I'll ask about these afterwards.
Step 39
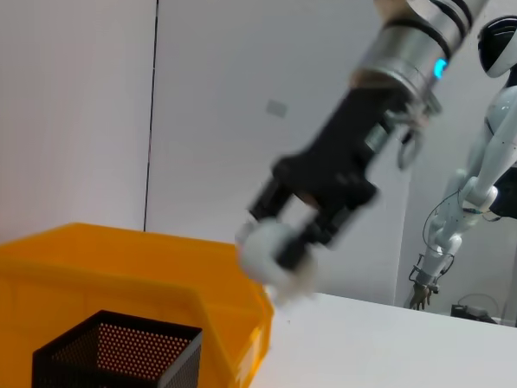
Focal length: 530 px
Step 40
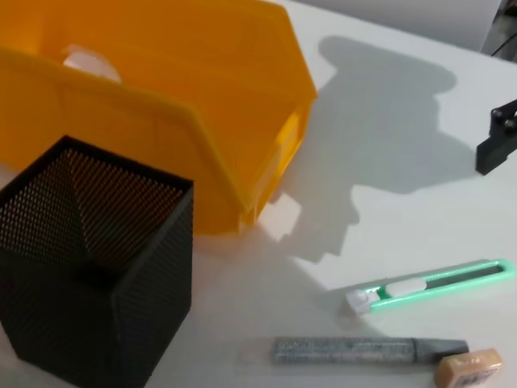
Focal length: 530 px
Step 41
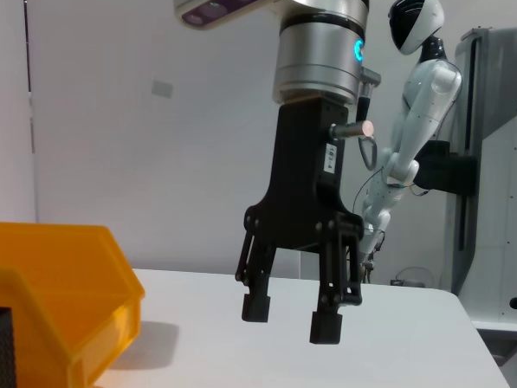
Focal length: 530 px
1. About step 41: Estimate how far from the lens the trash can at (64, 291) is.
472 mm
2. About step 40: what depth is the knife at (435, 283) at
340 mm
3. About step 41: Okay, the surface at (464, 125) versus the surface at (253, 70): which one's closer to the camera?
The surface at (253, 70)
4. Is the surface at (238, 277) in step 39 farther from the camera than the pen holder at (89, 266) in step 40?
Yes
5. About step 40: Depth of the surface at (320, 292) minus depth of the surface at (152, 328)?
80 mm
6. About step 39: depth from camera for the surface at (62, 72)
603 mm
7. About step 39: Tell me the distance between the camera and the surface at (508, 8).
2512 mm
